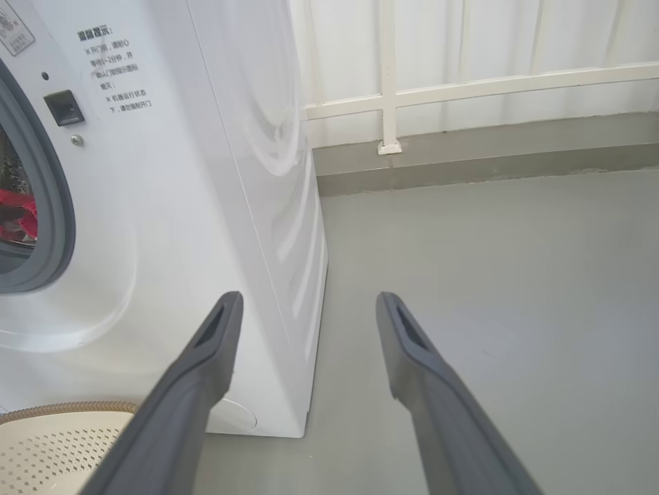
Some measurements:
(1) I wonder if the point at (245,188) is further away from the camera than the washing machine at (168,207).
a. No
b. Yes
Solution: b
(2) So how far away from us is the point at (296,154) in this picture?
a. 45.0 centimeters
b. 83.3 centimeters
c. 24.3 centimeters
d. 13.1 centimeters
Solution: a
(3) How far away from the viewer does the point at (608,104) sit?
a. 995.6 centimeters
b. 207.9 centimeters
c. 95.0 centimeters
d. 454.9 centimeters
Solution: c
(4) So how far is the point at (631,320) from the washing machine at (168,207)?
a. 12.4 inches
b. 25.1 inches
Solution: b
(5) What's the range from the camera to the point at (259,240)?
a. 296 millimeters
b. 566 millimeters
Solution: a
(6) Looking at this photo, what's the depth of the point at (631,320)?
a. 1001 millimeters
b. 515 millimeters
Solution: b
